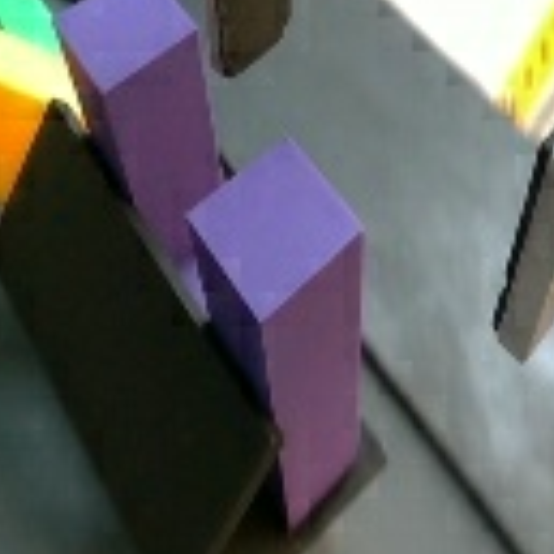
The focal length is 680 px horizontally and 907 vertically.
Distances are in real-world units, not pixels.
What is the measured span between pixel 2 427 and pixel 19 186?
68mm

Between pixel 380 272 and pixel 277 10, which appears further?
pixel 380 272

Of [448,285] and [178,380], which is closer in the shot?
[178,380]

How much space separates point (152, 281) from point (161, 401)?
0.083 feet

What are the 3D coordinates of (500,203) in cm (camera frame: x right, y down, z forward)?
(15.7, -3.8, 46.1)

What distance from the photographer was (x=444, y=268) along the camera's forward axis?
1.432ft

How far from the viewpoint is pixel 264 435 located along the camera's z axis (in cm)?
16.7

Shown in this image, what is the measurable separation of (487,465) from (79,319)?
253 mm

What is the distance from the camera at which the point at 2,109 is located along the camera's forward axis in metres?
0.247

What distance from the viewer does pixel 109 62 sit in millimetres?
185

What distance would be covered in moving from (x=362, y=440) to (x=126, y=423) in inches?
3.45

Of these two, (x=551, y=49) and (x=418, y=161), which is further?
(x=551, y=49)

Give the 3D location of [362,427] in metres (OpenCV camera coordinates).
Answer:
(0.031, 0.041, 0.241)

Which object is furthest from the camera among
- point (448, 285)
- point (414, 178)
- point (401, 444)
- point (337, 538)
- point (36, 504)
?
point (414, 178)

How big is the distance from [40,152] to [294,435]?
109mm

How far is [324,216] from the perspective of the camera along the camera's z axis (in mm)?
156

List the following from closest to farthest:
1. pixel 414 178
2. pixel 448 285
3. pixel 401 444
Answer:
pixel 401 444
pixel 448 285
pixel 414 178

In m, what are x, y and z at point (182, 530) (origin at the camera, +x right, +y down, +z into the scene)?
(-0.025, 0.051, 0.180)

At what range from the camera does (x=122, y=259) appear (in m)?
0.199

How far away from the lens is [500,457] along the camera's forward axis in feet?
1.229

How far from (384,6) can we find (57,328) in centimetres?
42.1

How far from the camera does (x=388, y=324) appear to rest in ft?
1.372

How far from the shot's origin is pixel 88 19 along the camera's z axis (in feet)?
0.633
